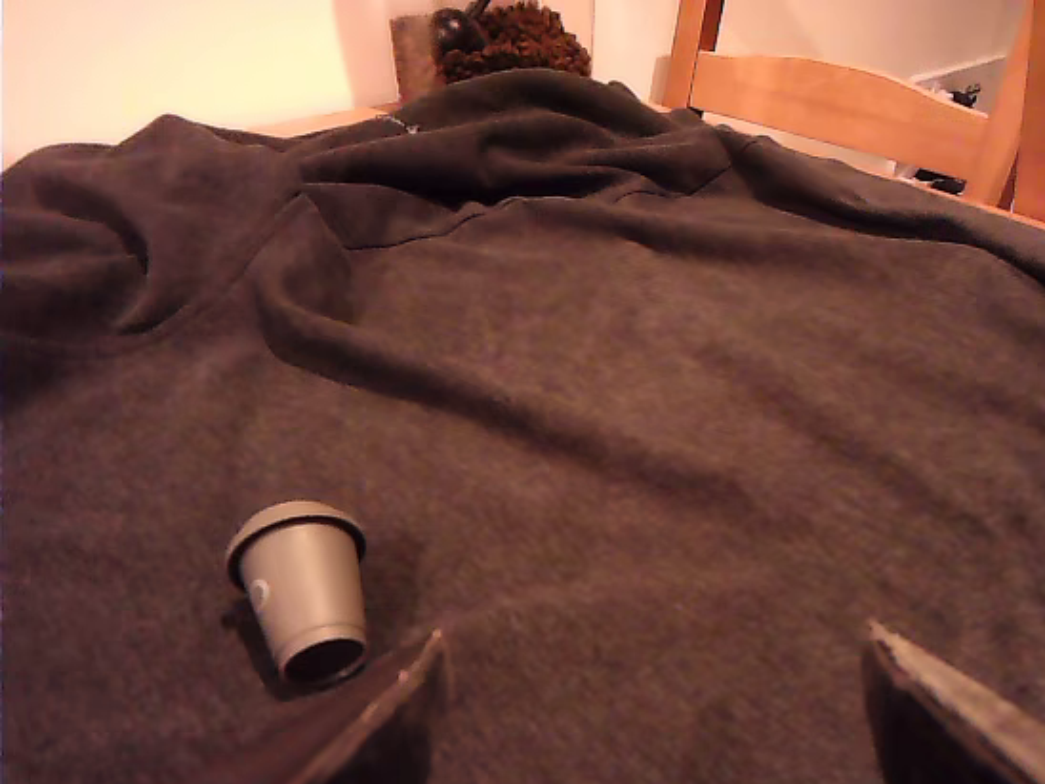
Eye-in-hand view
What is the longest dimension of the capsule? [m] Just the number.
Answer:
0.048
Could you tell me whether the capsule would fit into a gap 0.013 m wide?
Answer:
no
Guess how far the capsule is from the lens. [m] Just the number.
Answer:
0.219
